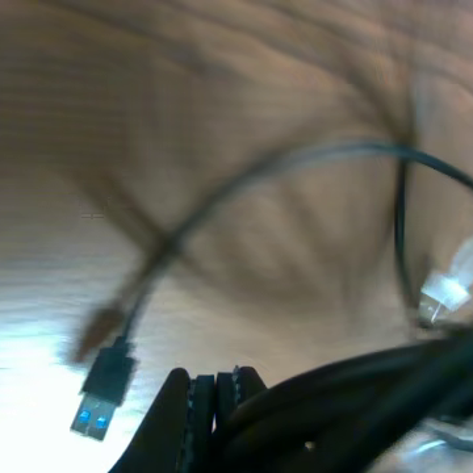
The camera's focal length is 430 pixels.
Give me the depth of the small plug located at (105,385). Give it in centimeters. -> 16.8 centimeters
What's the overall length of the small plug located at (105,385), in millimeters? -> 39 millimeters
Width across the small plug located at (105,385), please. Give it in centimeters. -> 1.6 centimeters
